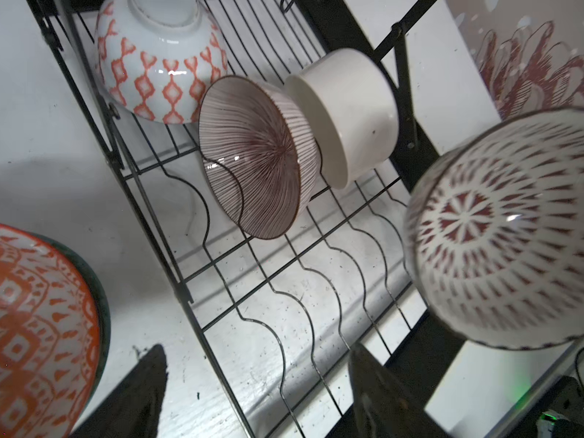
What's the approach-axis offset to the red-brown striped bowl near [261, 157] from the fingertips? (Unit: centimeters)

Approximately 16 centimeters.

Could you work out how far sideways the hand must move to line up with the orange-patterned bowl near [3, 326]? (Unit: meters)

Estimate: 0.14 meters left.

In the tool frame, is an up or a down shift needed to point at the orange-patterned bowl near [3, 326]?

Shift down.

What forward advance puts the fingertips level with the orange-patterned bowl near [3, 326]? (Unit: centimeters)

About 4 centimeters, forward only.

